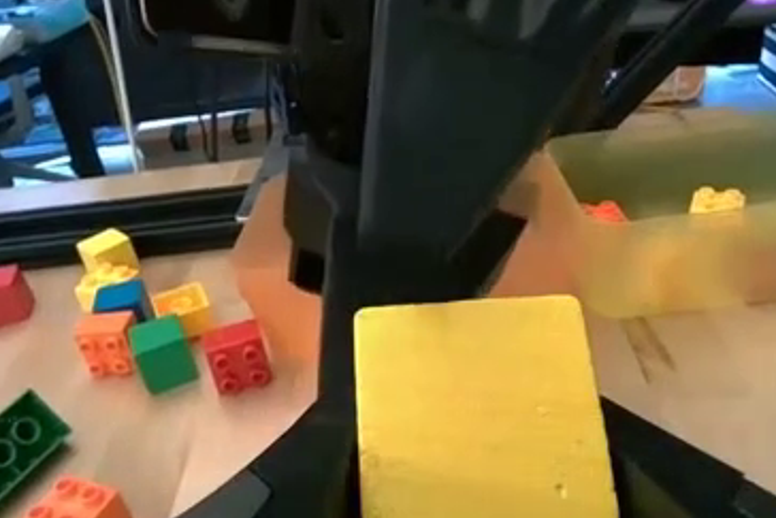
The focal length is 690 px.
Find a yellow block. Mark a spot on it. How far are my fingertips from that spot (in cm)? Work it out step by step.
Where the fingertips would meet: at (449, 422), depth ≈ 11.0 cm
Yellow block: at (485, 423), depth ≈ 8.2 cm
Ahead = object depth − fingertip depth = 8.2 − 11.0 = -2.8 cm
Right of the fingertips ≈ 0.2 cm
Down from the fingertips ≈ -0.5 cm
Straight-line distance = √(ahead² + right² + down²) = √((-2.8)² + 0.2² + (-0.5)²) = 2.9 cm
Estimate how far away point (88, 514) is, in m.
0.30
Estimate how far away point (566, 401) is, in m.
0.08
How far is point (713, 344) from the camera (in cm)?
36.8
